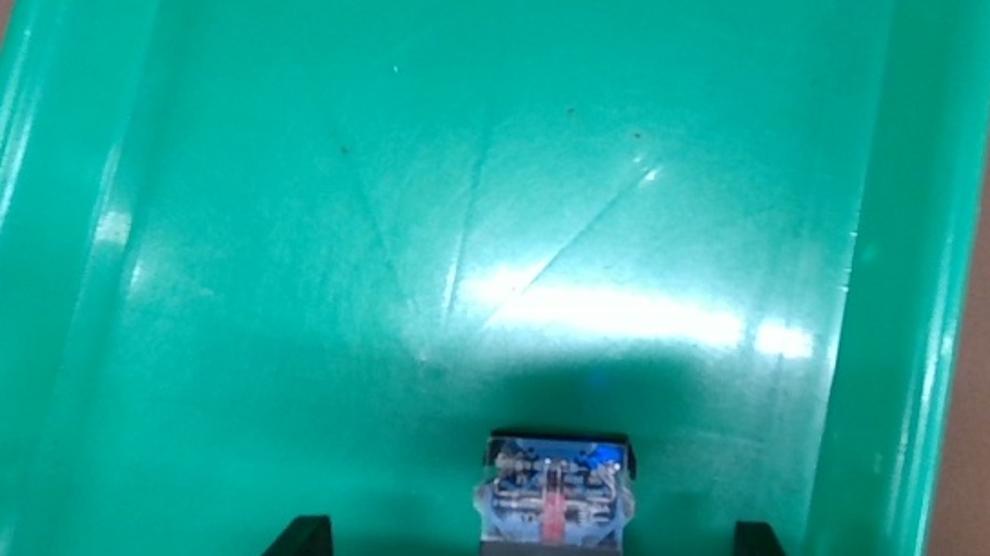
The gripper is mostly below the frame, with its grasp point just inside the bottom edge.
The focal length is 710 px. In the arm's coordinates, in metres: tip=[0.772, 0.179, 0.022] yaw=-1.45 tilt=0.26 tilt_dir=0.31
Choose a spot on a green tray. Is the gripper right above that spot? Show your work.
Green tray: pixel (409, 149)
Spot straight below the gripper: (539, 540)
Offset right in the picture ≈ -0.039 m
Offset up in the picture ≈ 0.103 m
Picture right, in the arm's axes = (cos(yaw), sin(yaw)) = (cos(-1.45), sin(-1.45)) = (0.121, -0.993)
Picture up, in the arm's axes = (-sin(yaw), cos(yaw)) = (0.993, 0.121)
Move = offset right × picture right + offset up × picture up = -0.039 × (0.121, -0.993) + 0.103 × (0.993, 0.121) = (0.098, 0.051) m
Goal = tip + move = (0.772, 0.179) + (0.098, 0.051) = (0.870, 0.230) m
Distance to move = √(0.098² + 0.051²) = 0.110 m
Lined up (within 0.02 m)? 0.110 ≥ 0.02, so no
